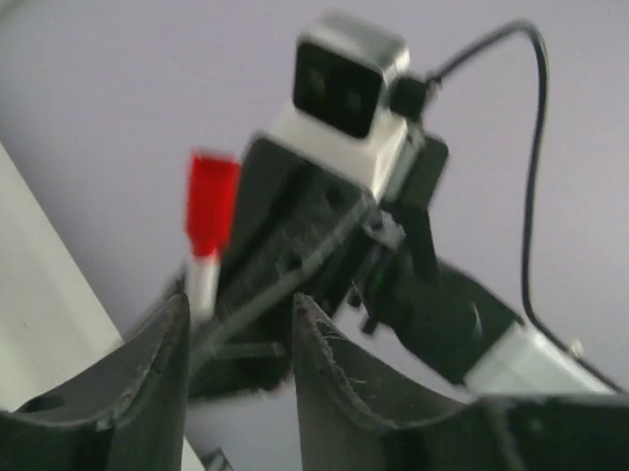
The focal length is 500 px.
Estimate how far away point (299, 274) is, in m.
0.196
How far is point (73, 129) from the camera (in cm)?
72.5
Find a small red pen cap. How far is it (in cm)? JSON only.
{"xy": [215, 168], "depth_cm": 13.6}
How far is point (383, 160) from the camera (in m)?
0.223
